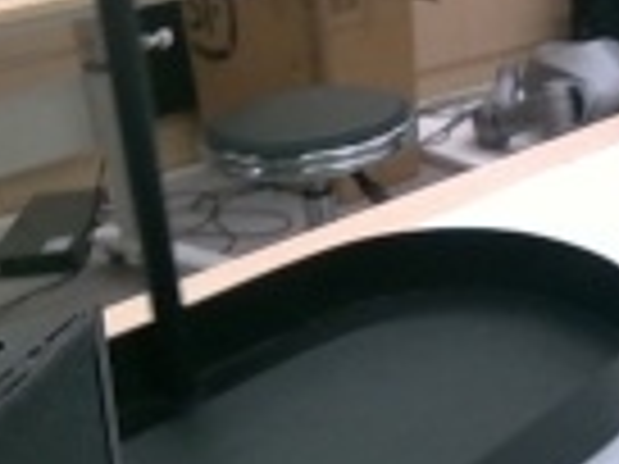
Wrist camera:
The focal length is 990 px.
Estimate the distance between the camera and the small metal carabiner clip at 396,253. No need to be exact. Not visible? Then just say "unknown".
unknown
